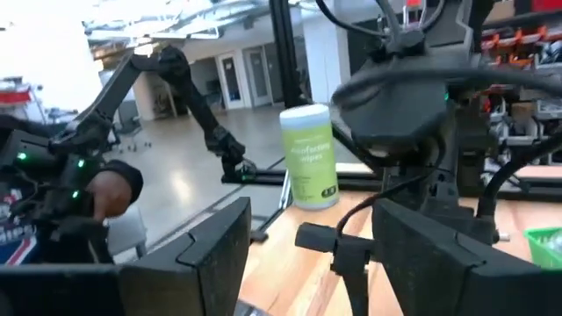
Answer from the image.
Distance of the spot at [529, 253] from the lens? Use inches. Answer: 15.4in
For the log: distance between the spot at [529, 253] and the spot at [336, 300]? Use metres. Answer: 0.277m
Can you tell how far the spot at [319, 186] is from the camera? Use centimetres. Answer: 59.3cm
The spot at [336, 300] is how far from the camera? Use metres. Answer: 0.371m
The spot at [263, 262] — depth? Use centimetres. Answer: 47.0cm
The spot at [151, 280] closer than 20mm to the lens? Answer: no
